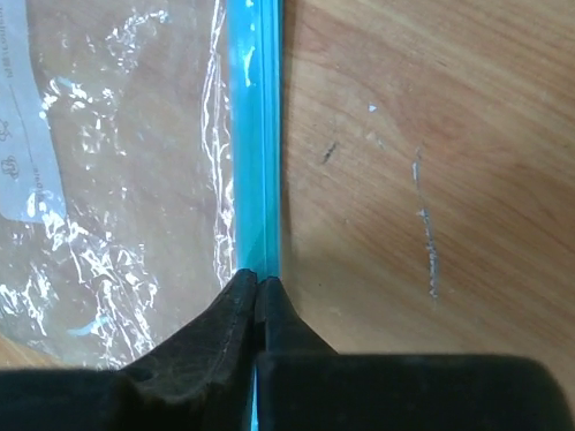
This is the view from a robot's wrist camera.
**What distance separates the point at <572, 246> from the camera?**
Maybe 4.5 inches.

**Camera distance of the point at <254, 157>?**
I'd estimate 5.7 inches.

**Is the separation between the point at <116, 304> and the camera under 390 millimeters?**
Yes

